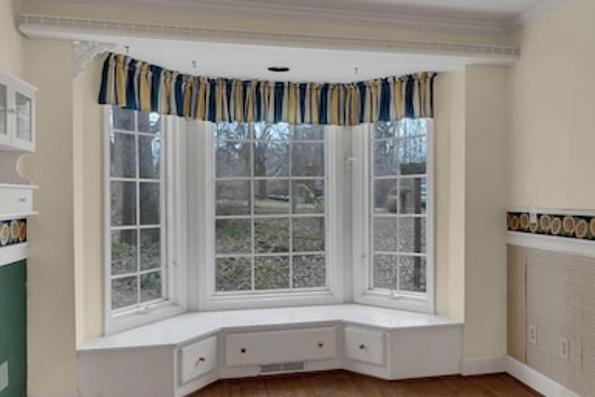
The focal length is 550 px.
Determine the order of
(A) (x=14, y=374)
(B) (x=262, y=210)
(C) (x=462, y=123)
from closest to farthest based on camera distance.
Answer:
1. (A) (x=14, y=374)
2. (C) (x=462, y=123)
3. (B) (x=262, y=210)

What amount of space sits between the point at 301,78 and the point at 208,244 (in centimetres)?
154

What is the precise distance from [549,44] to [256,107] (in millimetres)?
2279

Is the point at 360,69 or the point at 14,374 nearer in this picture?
the point at 14,374

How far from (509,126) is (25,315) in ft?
11.1

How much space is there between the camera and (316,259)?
4749 mm

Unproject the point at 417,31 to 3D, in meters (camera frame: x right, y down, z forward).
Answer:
(0.83, -1.15, 3.71)

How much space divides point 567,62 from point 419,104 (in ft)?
4.13

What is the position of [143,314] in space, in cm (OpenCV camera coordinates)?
(-112, 85, 420)

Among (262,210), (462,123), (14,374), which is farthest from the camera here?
(262,210)

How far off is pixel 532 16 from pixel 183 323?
129 inches

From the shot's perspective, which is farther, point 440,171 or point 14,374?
point 440,171

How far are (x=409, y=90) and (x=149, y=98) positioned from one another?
6.43ft

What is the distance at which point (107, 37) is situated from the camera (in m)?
3.47

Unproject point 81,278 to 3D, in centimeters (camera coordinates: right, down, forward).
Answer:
(-134, 50, 364)

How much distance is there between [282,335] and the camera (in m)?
4.05

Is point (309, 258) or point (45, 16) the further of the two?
point (309, 258)

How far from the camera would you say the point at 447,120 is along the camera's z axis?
13.6 ft

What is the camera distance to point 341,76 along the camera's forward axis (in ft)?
14.4

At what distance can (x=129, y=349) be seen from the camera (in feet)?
11.8

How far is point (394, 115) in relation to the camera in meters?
4.34

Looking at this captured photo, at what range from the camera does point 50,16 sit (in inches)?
133

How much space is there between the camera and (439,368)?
154 inches
